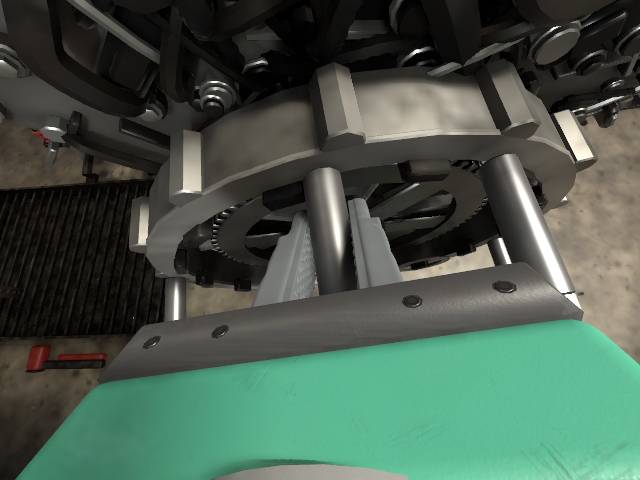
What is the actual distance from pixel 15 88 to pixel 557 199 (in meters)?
0.443

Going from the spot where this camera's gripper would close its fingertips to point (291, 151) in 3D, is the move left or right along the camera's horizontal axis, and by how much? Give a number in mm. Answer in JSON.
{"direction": "left", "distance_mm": 24}

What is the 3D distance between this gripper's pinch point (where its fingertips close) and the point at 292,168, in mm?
46

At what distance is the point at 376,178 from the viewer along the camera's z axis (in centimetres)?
23.3

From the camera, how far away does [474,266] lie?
3.828ft

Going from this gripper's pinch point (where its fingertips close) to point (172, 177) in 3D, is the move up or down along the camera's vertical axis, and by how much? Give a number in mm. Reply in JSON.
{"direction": "up", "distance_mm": 25}

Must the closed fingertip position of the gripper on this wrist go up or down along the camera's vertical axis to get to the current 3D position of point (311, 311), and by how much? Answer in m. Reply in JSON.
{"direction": "down", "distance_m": 0.031}

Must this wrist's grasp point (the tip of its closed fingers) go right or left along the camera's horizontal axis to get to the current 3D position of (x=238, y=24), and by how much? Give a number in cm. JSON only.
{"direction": "left", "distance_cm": 4.7}

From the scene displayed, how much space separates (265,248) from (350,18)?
0.390m

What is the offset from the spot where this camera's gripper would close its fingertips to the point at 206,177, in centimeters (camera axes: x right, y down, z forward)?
(-7.9, -2.6, -1.3)

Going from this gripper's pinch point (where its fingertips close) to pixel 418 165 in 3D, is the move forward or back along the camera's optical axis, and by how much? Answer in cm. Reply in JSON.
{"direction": "back", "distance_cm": 1.9}

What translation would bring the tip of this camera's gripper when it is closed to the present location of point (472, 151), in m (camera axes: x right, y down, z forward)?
(0.084, -0.041, -0.017)

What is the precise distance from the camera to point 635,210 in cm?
117.3

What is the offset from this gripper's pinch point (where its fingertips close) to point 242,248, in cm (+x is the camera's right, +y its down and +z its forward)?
(-10.8, 2.4, 17.0)

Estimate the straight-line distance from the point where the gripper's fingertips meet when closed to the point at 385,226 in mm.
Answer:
192

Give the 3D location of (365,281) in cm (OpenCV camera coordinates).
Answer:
(1.6, 1.5, 9.7)

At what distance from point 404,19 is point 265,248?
1.275ft

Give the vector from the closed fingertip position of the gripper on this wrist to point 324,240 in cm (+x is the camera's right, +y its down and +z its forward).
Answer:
(-0.6, 1.3, -3.9)

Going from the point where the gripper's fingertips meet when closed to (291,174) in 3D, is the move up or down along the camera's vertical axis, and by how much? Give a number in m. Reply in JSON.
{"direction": "up", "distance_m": 0.026}

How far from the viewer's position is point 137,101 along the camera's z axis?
165mm
